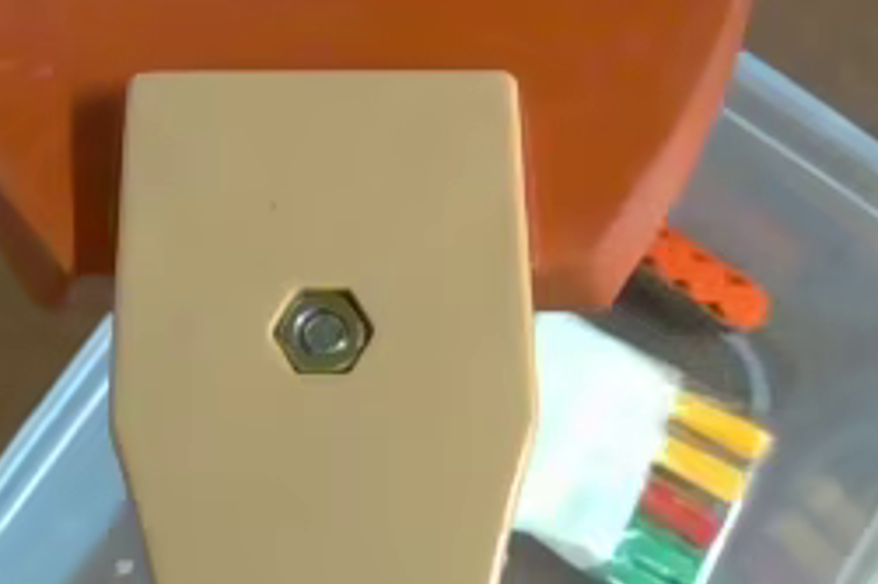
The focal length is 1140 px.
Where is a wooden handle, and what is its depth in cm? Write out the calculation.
Pixel: (320, 183)
Endpoints: (145, 538), (505, 538)
Size in the image = 505 − 145 = 360 px
Real size ≈ 2.4 cm
Distance from the camera = focal length × real size ÷ size in the image = 1140 × 2.4 ÷ 360 = 7.6 cm
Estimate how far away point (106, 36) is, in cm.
8.5
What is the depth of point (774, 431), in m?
0.37
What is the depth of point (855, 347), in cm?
37.5
